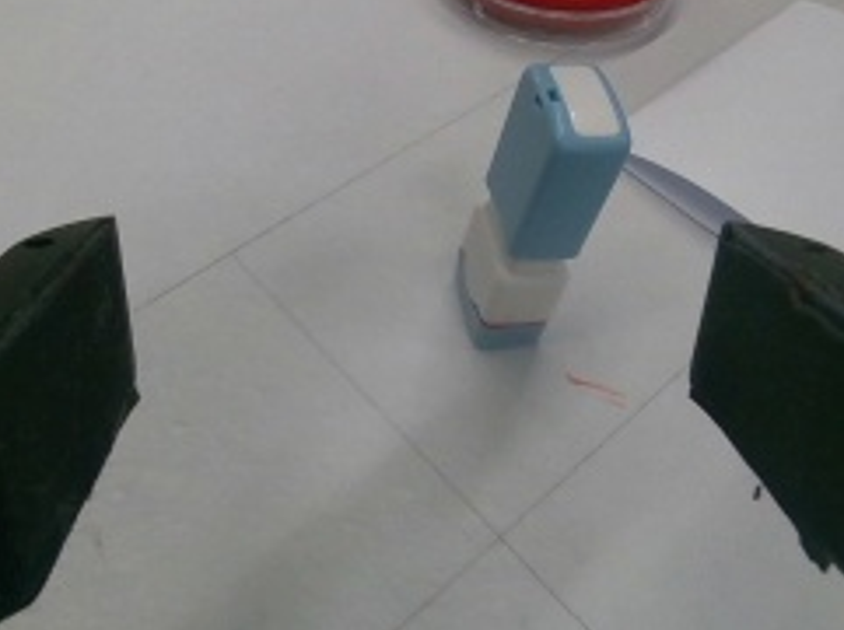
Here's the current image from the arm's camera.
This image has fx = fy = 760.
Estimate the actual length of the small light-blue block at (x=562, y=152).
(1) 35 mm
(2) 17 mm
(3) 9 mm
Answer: (1) 35 mm
